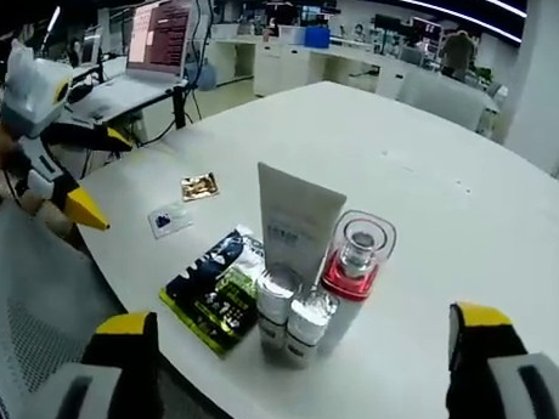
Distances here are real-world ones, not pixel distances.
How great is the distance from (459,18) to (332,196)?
5.923m

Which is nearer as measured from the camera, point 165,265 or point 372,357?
point 372,357

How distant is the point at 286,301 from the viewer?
0.166 metres

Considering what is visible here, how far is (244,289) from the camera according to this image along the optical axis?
0.956 ft

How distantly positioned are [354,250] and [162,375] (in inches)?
9.61

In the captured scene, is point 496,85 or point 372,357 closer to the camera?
point 372,357

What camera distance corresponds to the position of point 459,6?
9.329 feet

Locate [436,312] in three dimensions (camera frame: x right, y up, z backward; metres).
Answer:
(0.198, -0.137, -0.264)

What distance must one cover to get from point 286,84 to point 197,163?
99.99 inches

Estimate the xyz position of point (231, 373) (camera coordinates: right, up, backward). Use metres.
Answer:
(-0.052, -0.166, -0.217)

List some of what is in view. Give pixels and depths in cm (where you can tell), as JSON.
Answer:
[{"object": "small dark packet", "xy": [169, 221], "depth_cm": 37.5}, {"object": "tall white tube", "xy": [297, 224], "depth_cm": 16.6}, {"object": "red band", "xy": [349, 282]}, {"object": "white table", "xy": [489, 211], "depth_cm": 41.6}, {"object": "gold packet", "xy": [198, 186], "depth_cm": 44.5}]

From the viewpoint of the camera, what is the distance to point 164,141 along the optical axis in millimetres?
575

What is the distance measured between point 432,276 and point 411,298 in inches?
2.18

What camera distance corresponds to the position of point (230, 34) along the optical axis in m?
3.010

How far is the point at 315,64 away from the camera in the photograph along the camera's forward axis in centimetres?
247.8

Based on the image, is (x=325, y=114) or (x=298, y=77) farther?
(x=298, y=77)

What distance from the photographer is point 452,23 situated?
10.495ft

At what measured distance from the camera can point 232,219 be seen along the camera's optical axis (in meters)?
0.386
